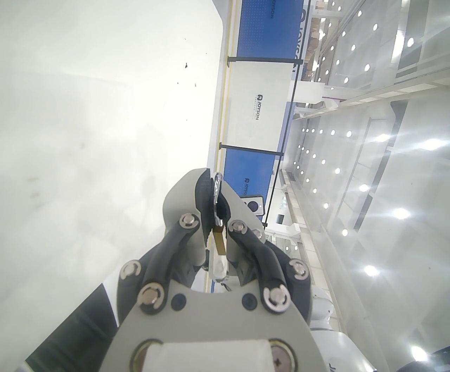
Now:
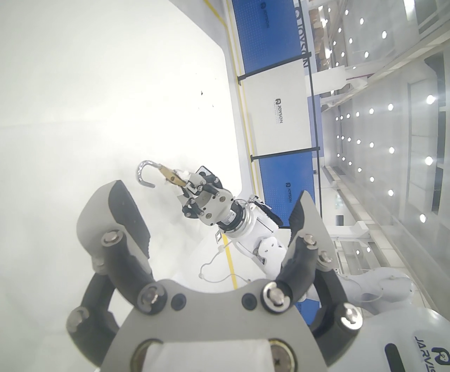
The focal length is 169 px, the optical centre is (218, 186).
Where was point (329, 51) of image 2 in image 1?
[317, 65]
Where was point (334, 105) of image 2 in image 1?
[304, 117]
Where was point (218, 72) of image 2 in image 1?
[212, 48]
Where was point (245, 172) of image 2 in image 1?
[211, 157]
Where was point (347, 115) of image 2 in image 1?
[312, 130]
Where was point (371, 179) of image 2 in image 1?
[314, 190]
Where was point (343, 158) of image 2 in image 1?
[297, 167]
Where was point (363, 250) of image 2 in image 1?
[291, 248]
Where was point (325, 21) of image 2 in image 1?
[323, 34]
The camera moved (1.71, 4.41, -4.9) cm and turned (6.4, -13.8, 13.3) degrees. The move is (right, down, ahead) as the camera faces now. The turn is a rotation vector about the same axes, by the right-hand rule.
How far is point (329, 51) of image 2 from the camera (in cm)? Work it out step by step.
In image 1: (317, 65)
Lens distortion: too large to triangulate
Estimated depth ≈ 461.1 cm
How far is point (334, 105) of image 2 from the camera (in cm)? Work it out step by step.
In image 1: (304, 117)
Lens distortion: too large to triangulate
Estimated depth ≈ 518.8 cm
